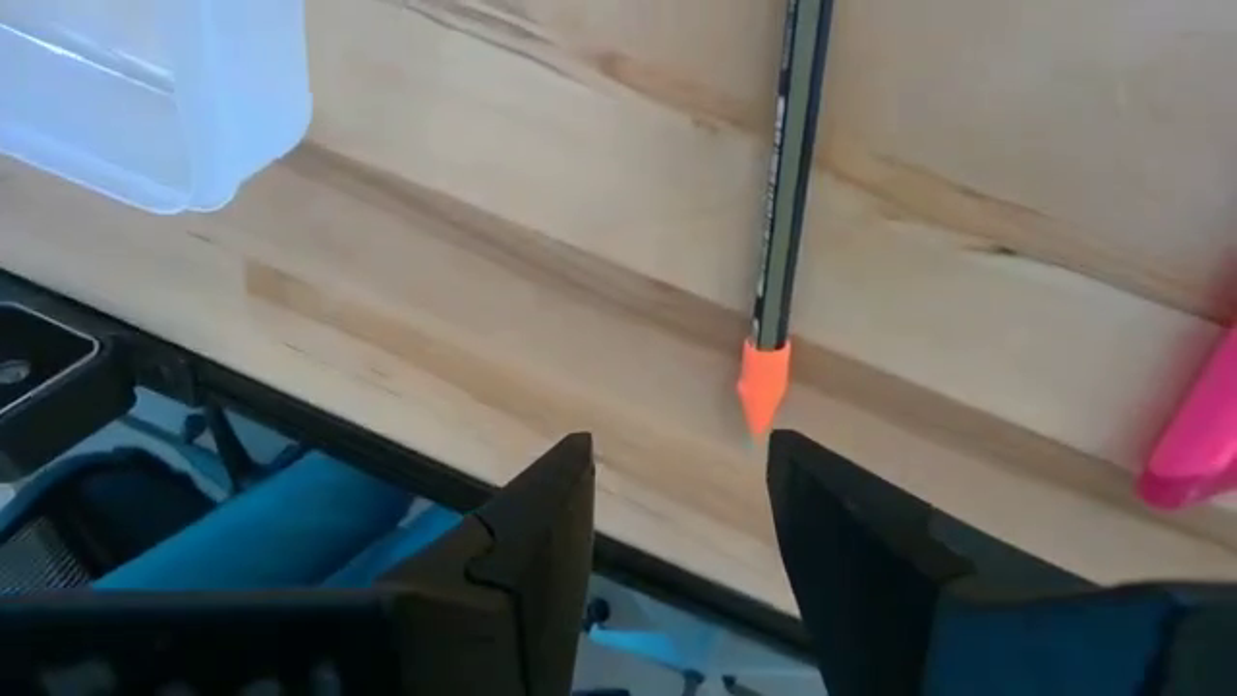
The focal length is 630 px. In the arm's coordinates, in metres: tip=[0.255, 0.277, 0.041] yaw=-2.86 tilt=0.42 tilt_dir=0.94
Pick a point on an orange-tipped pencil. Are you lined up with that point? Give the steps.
Orange-tipped pencil: at (785, 213)
Going straight down, the gripper lands at: (744, 322)
Offset right in the picture ≈ 0.006 m
Offset up in the picture ≈ 0.026 m
Picture right, in the arm's axes = (cos(yaw), sin(yaw)) = (cos(-2.86), sin(-2.86)) = (-0.961, -0.278)
Picture up, in the arm's axes = (-sin(yaw), cos(yaw)) = (0.278, -0.961)
Move = offset right × picture right + offset up × picture up = 0.006 × (-0.961, -0.278) + 0.026 × (0.278, -0.961) = (0.001, -0.027) m
Goal = tip + move = (0.255, 0.277) + (0.001, -0.027) = (0.256, 0.250) m
Length of the move = √(0.001² + (-0.027)²) = 0.027 m
Lined up (within 0.02 m)? 0.027 ≥ 0.02, so no
